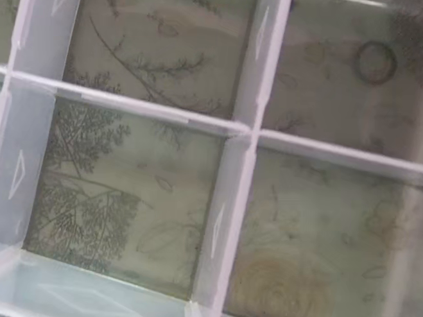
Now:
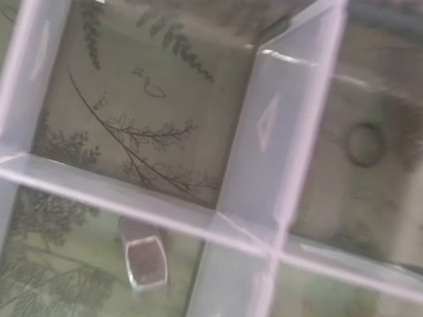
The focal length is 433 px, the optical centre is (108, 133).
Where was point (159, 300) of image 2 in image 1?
[180, 219]
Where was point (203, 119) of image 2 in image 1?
[213, 52]
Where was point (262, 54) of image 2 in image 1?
out of view
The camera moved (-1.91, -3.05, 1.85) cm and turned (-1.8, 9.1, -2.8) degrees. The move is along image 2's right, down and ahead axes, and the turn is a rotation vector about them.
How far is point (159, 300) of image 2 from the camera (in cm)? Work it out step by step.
Match in image 1: (180, 219)
Lens distortion: small, but non-square pixels can throw off triangulation
Depth ≈ 15.9 cm
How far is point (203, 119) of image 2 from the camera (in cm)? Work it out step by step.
Match in image 1: (213, 52)
Lens distortion: small, but non-square pixels can throw off triangulation
Depth ≈ 16.1 cm
